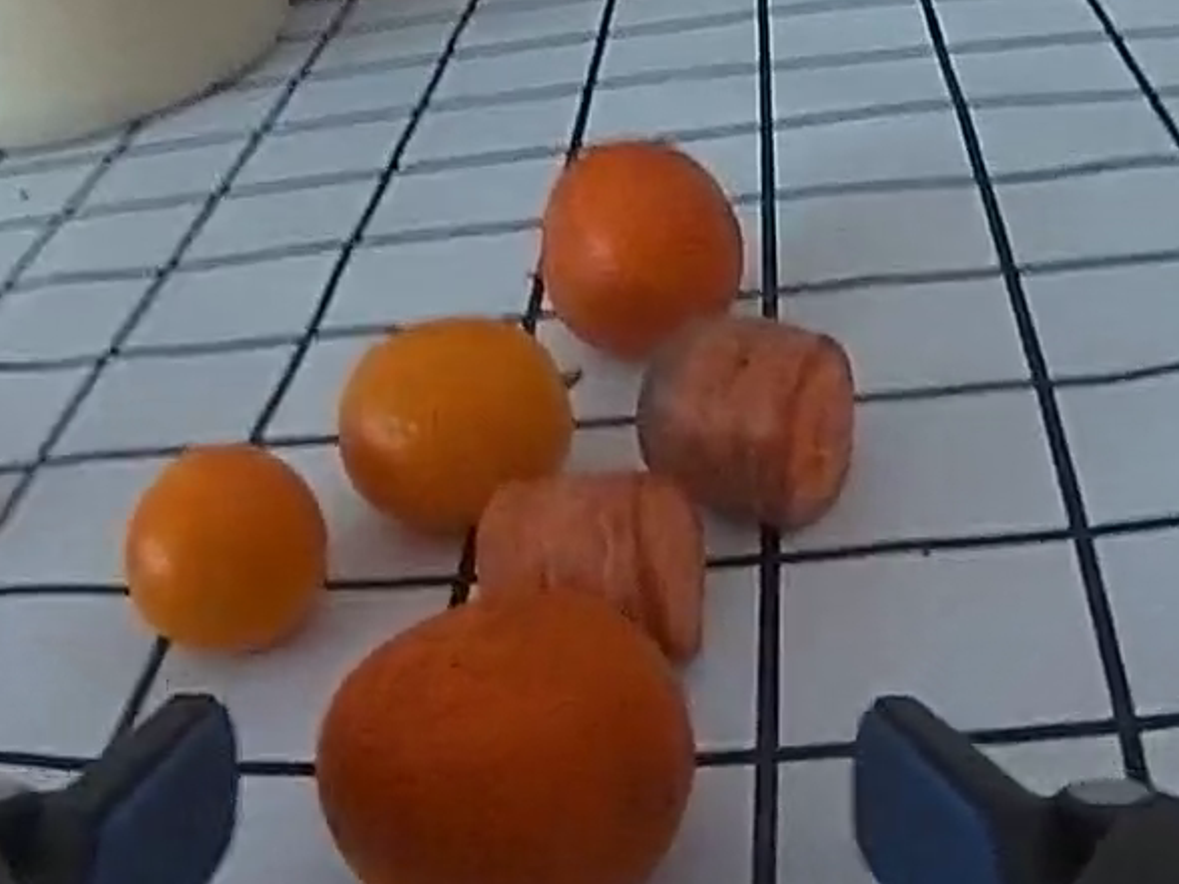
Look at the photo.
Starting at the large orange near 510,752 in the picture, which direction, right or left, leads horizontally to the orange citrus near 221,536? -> left
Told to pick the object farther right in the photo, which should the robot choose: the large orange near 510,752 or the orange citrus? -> the large orange
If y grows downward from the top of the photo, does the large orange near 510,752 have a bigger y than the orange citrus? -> yes
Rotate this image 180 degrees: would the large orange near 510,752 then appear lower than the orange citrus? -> no
